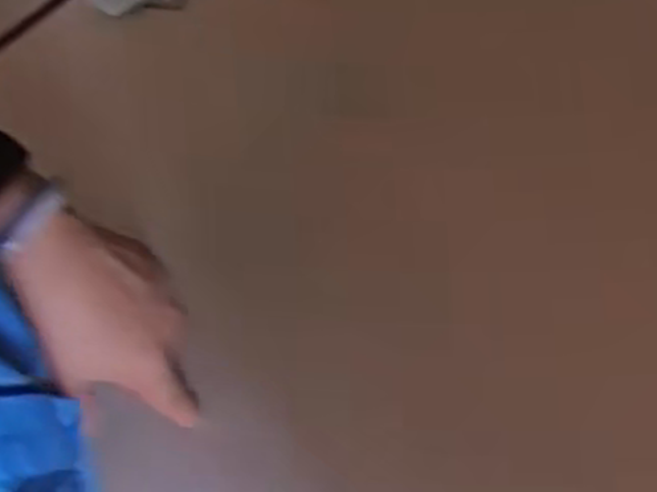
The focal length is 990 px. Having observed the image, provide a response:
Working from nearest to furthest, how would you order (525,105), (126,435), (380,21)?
(126,435) < (525,105) < (380,21)

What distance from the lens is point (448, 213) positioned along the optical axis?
714mm

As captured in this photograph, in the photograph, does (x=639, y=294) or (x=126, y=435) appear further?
(x=639, y=294)

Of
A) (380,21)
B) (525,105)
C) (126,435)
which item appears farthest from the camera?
(380,21)

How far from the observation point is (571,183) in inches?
26.96

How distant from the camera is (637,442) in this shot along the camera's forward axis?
2.502 feet

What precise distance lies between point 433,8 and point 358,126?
11.0 cm

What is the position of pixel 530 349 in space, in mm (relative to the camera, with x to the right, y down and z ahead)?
(151, 79, 736)

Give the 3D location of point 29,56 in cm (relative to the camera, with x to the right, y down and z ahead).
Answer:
(-20.4, -13.3, 71.9)

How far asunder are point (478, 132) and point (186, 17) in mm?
233

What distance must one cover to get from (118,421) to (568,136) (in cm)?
34.0

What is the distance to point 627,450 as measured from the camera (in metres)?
0.769

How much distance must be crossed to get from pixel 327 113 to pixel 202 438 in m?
0.258

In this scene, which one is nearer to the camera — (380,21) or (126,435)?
(126,435)

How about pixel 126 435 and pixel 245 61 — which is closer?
pixel 126 435

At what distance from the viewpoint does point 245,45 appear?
29.47 inches

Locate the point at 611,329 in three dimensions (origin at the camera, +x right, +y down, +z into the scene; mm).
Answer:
(211, 64, 726)

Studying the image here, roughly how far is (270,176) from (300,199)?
1.05 inches

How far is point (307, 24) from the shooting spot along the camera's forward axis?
75.6cm

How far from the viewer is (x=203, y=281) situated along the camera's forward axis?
2.374 ft

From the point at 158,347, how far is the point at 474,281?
10.55 inches

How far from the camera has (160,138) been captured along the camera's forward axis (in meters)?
0.730

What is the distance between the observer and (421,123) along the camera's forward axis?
719mm
